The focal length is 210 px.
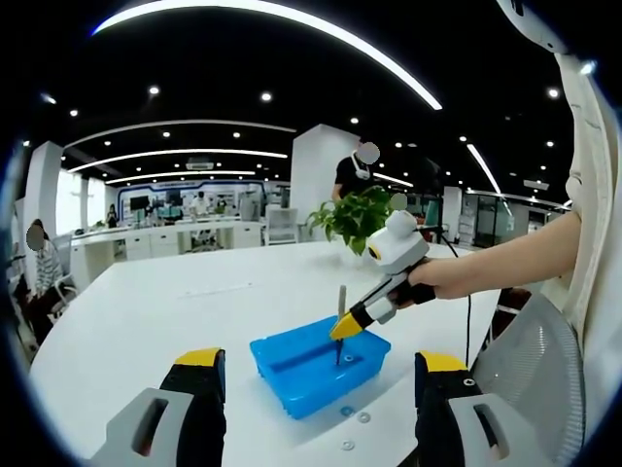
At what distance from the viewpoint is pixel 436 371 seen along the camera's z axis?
0.265 feet

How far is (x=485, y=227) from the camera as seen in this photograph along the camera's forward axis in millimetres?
4297

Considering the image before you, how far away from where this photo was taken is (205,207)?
4405 mm

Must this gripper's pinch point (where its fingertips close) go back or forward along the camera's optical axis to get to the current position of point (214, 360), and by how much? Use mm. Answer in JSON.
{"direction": "back", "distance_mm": 33}

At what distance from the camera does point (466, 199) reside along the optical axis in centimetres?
466.2

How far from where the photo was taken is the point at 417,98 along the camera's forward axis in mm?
1965

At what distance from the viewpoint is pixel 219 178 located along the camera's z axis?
471.4 cm

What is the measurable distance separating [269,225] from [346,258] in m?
2.172

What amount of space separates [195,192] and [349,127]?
402.6 centimetres

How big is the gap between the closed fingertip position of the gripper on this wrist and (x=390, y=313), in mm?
158

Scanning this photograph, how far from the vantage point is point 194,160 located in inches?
165.94

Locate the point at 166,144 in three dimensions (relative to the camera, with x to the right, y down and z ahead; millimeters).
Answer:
(-3558, -2482, 3149)

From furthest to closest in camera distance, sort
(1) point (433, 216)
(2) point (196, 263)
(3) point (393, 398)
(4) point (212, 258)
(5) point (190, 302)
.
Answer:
(1) point (433, 216), (4) point (212, 258), (2) point (196, 263), (5) point (190, 302), (3) point (393, 398)

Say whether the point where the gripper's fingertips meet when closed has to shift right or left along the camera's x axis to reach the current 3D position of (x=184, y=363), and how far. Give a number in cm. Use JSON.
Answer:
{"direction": "left", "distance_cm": 7.1}

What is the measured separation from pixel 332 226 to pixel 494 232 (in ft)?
18.495

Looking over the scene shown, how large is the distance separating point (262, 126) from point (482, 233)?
19.479 feet

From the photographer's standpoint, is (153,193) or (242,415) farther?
(153,193)

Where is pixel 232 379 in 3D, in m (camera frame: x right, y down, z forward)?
(-0.130, 0.182, 0.235)

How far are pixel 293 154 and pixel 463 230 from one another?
4.911m

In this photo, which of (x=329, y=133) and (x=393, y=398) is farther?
(x=329, y=133)

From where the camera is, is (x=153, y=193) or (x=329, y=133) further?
(x=153, y=193)

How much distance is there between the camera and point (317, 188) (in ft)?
10.130

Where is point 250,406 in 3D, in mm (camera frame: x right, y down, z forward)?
(-92, 192, 195)

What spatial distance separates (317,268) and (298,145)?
11.264 feet

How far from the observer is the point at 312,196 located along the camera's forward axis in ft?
10.537

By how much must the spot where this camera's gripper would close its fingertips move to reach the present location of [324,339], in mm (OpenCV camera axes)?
(-2, 87, 213)

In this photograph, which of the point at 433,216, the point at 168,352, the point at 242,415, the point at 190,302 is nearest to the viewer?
the point at 242,415
